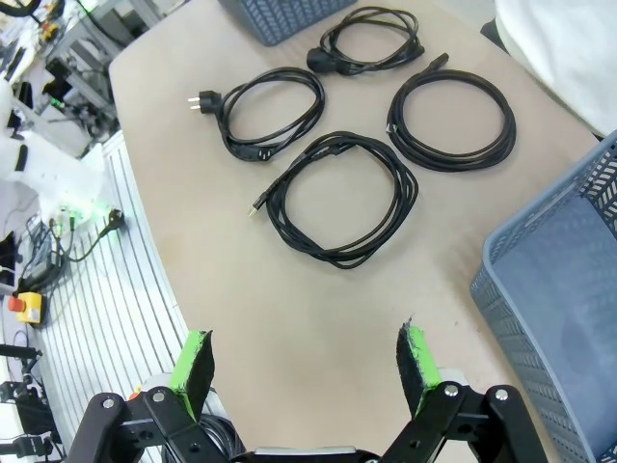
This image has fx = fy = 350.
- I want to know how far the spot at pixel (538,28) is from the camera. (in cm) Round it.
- 34 centimeters.
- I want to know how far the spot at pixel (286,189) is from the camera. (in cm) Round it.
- I'd say 43 centimeters.
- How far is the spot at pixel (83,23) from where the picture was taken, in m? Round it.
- 1.37 meters or so.
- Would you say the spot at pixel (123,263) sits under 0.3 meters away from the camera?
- no
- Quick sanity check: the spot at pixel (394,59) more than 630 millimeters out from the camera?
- no
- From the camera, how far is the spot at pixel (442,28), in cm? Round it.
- The depth is 46 centimeters.
